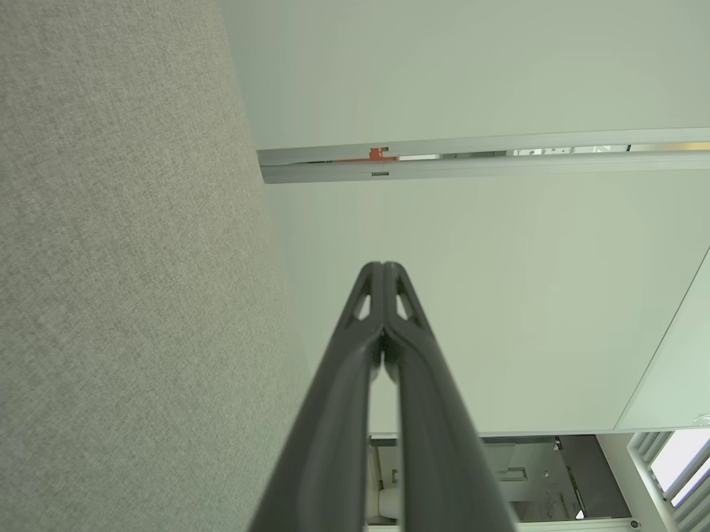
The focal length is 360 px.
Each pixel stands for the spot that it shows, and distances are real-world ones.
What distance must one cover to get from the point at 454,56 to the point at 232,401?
612 millimetres

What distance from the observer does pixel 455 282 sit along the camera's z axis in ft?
2.873

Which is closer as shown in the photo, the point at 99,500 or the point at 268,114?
the point at 99,500

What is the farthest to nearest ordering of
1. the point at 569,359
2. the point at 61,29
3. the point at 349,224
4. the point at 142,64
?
the point at 569,359, the point at 349,224, the point at 142,64, the point at 61,29

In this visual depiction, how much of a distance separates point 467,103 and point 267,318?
20.41 inches

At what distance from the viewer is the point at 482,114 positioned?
641 millimetres

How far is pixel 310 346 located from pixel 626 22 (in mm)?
975

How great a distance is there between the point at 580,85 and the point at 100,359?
75.5 cm

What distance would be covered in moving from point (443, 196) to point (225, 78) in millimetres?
525

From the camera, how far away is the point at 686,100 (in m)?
0.584

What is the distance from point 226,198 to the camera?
1.009 feet

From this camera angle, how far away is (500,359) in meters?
1.018

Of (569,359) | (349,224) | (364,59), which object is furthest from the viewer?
(569,359)

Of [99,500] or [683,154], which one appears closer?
[99,500]

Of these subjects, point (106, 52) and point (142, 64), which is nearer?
point (106, 52)

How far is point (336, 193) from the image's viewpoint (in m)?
0.761

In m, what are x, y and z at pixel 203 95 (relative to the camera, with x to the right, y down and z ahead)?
(-0.116, -0.131, 0.276)

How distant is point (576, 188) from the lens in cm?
70.7

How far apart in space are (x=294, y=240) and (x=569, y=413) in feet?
3.363

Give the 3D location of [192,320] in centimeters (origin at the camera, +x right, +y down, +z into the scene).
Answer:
(-11.1, 3.7, 25.3)

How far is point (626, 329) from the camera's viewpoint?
91.1 cm

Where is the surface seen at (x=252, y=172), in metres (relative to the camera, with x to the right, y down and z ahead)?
(-0.104, -0.096, 0.370)

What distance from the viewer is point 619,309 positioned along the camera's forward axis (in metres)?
0.875
